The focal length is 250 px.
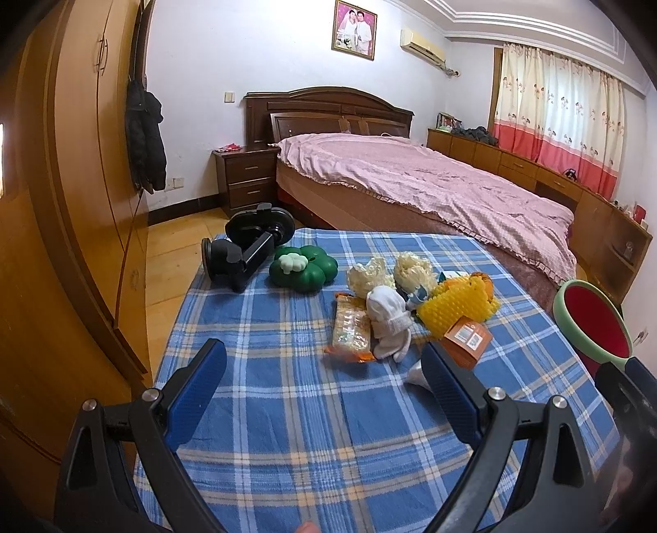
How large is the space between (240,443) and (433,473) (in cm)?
16.4

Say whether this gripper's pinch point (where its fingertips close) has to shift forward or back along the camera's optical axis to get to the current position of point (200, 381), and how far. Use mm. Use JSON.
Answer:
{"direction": "back", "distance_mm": 49}

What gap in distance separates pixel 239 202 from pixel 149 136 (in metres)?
0.864

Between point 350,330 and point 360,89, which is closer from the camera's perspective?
point 350,330

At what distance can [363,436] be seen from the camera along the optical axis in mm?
181

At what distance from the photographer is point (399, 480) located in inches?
5.67

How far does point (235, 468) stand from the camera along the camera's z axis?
147mm

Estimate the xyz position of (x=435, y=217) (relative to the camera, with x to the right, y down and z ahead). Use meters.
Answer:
(0.423, -0.209, 0.896)

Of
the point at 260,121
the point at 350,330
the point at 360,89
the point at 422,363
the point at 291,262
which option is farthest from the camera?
the point at 360,89

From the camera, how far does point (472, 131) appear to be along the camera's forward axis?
2494 mm

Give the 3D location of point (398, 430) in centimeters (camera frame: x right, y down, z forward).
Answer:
(6.4, 14.0, 18.4)

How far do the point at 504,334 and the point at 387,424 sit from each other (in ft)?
0.707

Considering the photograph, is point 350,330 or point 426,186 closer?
point 350,330

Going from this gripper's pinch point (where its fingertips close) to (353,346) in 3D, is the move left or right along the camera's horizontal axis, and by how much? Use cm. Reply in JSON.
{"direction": "right", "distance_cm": 2.7}

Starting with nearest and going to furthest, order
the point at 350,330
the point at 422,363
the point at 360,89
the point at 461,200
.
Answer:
the point at 422,363 < the point at 350,330 < the point at 461,200 < the point at 360,89

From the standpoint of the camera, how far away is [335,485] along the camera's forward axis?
0.469 ft

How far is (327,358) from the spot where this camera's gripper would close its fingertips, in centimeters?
13.1

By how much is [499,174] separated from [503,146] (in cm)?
42.2

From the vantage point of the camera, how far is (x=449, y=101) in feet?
9.334

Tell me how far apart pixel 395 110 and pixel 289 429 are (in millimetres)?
3176

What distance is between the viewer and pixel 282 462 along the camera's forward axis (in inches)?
6.19

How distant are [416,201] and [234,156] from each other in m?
1.283

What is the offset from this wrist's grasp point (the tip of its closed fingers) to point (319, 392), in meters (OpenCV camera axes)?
(-0.005, 0.078, 0.086)

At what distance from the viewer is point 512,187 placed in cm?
146.5

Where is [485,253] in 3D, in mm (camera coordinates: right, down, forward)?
(341, -38, 460)

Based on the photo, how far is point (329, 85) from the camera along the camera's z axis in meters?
1.958
